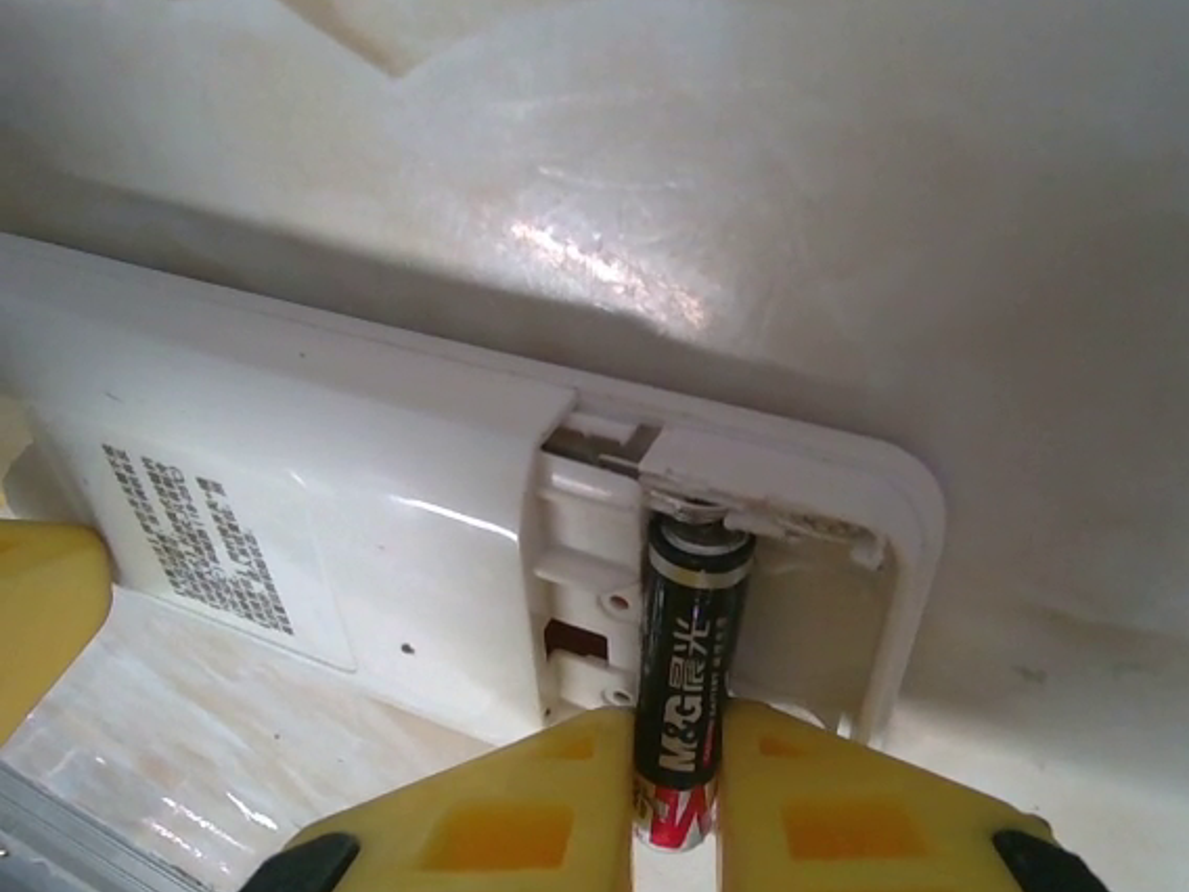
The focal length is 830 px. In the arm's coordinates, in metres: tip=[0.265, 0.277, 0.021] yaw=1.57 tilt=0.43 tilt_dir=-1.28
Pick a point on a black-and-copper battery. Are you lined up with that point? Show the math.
Black-and-copper battery: at (696, 581)
Spot straight below the gripper: (675, 745)
Error right in the picture ≈ 0.003 m
Error up in the picture ≈ 0.029 m
Picture right, in the arm's axes = (cos(yaw), sin(yaw)) = (cos(1.57), sin(1.57)) = (0.001, 1.000)
Picture up, in the arm's axes = (-sin(yaw), cos(yaw)) = (-1.000, 0.001)
Move = error right × picture right + error up × picture up = 0.003 × (0.001, 1.000) + 0.029 × (-1.000, 0.001) = (-0.029, 0.003) m
Goal = tip + move = (0.265, 0.277) + (-0.029, 0.003) = (0.236, 0.280) m
Length of the move = √((-0.029)² + 0.003²) = 0.029 m
Lined up (within 0.02 m)? 0.029 ≥ 0.02, so no
